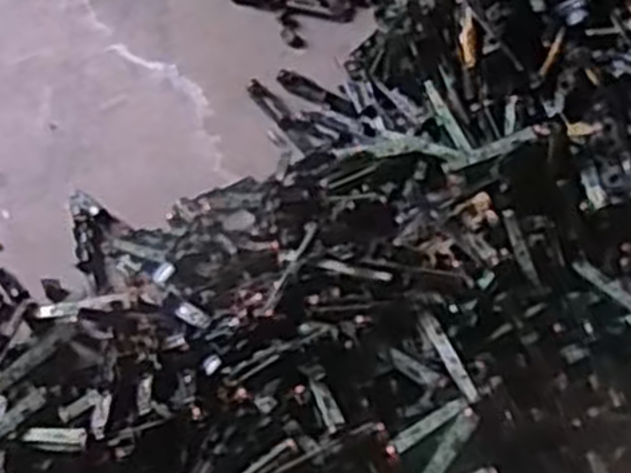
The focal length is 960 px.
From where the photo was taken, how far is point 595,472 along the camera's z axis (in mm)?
846

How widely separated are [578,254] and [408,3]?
31.5 cm

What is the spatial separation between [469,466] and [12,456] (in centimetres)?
37.7

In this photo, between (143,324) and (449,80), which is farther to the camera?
(449,80)

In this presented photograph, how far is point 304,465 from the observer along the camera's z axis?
0.793 m

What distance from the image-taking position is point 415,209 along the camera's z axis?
0.951m

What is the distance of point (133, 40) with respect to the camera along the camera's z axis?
3.506 ft

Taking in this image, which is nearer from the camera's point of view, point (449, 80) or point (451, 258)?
point (451, 258)

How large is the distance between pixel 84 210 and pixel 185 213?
10.2 cm

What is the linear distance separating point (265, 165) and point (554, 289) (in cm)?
30.4

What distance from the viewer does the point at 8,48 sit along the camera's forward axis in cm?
105.2

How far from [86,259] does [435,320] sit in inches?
13.13

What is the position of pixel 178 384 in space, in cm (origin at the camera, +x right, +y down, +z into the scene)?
(-11.7, 12.4, 80.8)

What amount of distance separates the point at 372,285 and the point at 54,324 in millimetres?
292

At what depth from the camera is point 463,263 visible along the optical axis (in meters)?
0.890

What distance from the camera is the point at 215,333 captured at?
2.680 feet

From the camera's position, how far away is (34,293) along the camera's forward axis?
88.7cm

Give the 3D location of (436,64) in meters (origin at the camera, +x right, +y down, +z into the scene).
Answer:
(0.122, -0.177, 0.989)

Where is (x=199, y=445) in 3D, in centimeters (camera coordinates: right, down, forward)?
(-9.6, 17.1, 78.6)

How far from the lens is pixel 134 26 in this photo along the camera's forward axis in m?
1.082

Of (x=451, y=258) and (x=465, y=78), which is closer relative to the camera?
(x=451, y=258)
